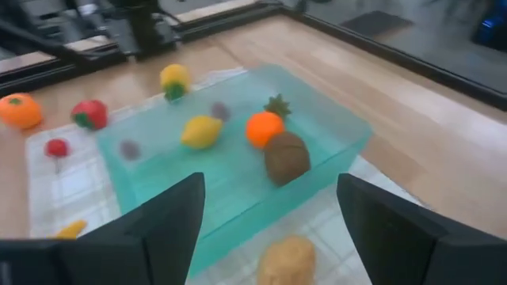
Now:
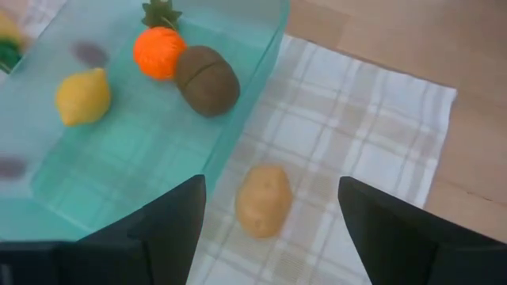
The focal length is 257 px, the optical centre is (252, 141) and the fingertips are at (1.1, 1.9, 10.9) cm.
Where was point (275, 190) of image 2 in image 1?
[299, 262]
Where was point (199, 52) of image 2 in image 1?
[290, 136]
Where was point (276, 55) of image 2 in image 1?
[346, 168]
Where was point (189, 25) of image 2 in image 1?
[292, 122]
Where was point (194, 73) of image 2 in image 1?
[280, 147]
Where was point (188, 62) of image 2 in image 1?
[279, 139]
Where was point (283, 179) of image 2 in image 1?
[311, 256]
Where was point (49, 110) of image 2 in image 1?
[176, 129]
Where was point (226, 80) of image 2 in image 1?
[300, 162]
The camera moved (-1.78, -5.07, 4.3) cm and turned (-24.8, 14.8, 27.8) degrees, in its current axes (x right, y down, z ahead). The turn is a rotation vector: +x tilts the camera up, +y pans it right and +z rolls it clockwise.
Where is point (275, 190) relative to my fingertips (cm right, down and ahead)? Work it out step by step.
Same point in image 1: (299, 262)
Lens distortion: small
With the camera's turn undone = (299, 262) rotated by (24.8, -14.8, -27.8) degrees = (253, 128)
Parallax in y = 128 − 190 = -62 px
Pixels from centre = 128 − 141 = -13 px
Depth = (focal length × move down − pixels from centre × move ahead) ÷ parallax = (257 × (-5.07) − (-13) × 4.3) ÷ (-62) = (-1302.99 − (-55.9)) ÷ (-62) = -1247.09 ÷ (-62) = 20.1 cm
Right of the camera = (x − centre x) × depth ÷ focal length = (275 − 252) × 20.1 ÷ 257 = 1.8 cm
Down from the camera = (y − centre y) × depth ÷ focal length = (190 − 141) × 20.1 ÷ 257 = 3.8 cm
Offset = (right, down, depth) − fingertips = (1.8, 3.8, 20.1) − (1.1, 1.9, 10.9) = (0.7, 1.9, 9.2) cm
Between the fingers? no
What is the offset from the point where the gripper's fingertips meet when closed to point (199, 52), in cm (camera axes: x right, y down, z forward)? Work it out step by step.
Same point in image 1: (290, 136)
Lens distortion: small
With the camera's turn undone = (290, 136) rotated by (24.8, -14.8, -27.8) degrees = (188, 17)
Parallax in y = 17 − 52 = -35 px
Pixels from centre = 17 − 141 = -124 px
Depth = (focal length × move down − pixels from centre × move ahead) ÷ parallax = (257 × (-5.07) − (-124) × 4.3) ÷ (-35) = (-1302.99 − (-533.2)) ÷ (-35) = -769.79 ÷ (-35) = 22.0 cm
Right of the camera = (x − centre x) × depth ÷ focal length = (199 − 252) × 22.0 ÷ 257 = -4.5 cm
Down from the camera = (y − centre y) × depth ÷ focal length = (52 − 141) × 22.0 ÷ 257 = -7.6 cm
Offset = (right, down, depth) − fingertips = (-4.5, -7.6, 22.0) − (1.1, 1.9, 10.9) = (-5.6, -9.5, 11.1) cm
Between the fingers? no
